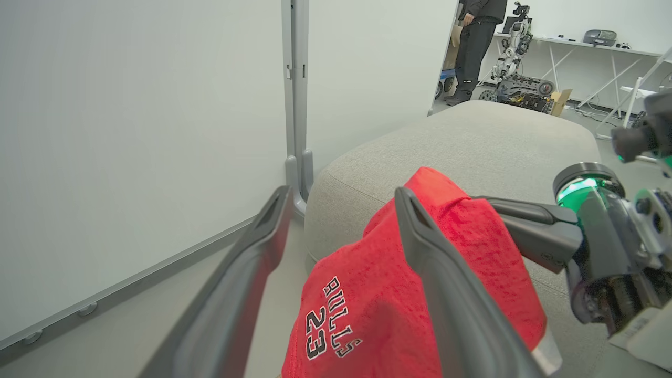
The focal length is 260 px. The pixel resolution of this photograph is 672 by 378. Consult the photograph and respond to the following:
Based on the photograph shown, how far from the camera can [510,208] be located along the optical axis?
162mm

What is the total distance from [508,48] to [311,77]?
2561mm

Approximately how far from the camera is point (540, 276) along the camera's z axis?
33.5cm

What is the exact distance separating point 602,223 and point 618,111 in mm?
3742

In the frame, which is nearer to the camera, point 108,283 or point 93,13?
point 93,13

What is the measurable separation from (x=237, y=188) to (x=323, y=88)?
0.395m

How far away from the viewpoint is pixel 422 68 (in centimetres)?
121.5

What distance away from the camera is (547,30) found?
2767 millimetres

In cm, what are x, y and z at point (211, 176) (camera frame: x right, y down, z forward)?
(-30.7, -0.9, 62.0)

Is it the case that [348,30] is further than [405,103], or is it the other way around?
[405,103]

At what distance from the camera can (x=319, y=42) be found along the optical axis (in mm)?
712

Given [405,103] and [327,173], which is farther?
[405,103]

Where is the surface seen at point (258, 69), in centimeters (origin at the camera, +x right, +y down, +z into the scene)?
(-19.0, -26.5, 61.2)

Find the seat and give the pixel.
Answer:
(472, 142)

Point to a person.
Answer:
(475,41)

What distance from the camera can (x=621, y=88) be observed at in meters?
2.503

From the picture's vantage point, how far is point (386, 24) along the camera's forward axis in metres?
0.895

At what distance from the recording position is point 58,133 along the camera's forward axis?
15.08 inches

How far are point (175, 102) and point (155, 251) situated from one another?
34.9 cm
